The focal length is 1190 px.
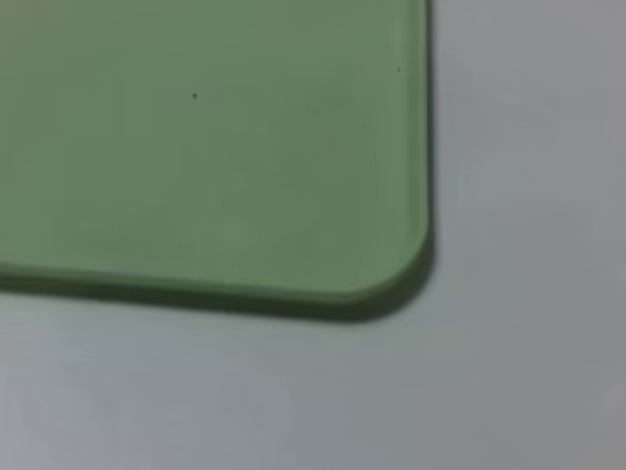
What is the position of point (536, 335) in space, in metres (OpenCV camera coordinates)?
(0.071, 0.032, 0.393)

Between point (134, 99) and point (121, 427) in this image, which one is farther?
point (134, 99)

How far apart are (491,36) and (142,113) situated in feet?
0.45

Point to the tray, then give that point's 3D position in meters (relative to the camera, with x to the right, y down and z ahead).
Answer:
(87, 16), at (-0.084, -0.082, 0.444)

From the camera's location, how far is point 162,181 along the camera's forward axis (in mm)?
407

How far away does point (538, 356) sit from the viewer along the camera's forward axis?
388 millimetres

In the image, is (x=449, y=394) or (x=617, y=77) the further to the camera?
(x=617, y=77)

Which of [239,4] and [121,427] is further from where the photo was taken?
[239,4]

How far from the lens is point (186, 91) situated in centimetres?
42.9

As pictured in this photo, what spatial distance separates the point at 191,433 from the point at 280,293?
0.06m

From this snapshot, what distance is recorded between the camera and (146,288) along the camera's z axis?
15.15 inches

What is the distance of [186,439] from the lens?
1.181ft

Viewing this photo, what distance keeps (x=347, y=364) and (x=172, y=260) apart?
0.07 meters

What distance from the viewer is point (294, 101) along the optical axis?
43.2 centimetres

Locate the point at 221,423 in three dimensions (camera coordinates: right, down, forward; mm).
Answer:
(-28, 58, 364)

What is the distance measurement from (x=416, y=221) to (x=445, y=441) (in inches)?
3.05

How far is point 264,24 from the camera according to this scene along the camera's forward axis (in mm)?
450

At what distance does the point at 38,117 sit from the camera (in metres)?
0.42
